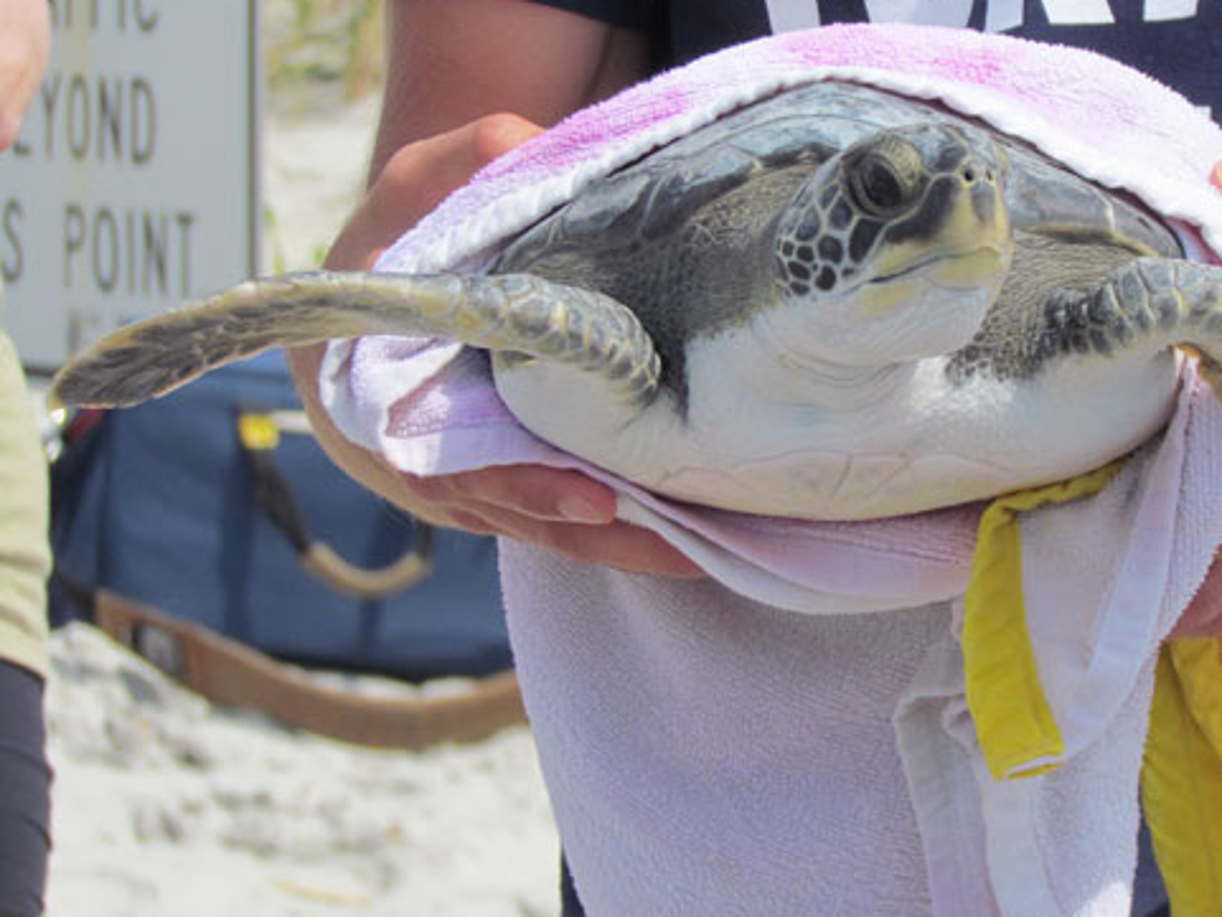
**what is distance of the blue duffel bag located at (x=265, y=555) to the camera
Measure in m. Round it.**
About 2.2m

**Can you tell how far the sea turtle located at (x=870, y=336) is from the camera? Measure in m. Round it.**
About 0.9m

